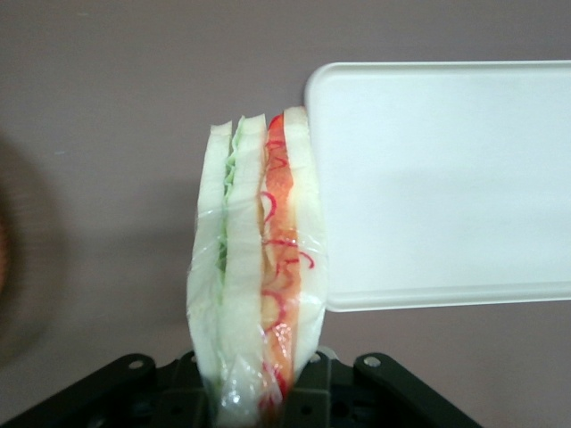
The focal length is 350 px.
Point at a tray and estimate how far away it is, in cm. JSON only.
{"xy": [446, 178], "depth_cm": 38.2}
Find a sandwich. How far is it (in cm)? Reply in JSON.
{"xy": [260, 267], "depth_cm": 11.2}
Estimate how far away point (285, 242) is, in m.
0.119
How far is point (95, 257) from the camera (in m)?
0.374
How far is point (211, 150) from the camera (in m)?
0.156
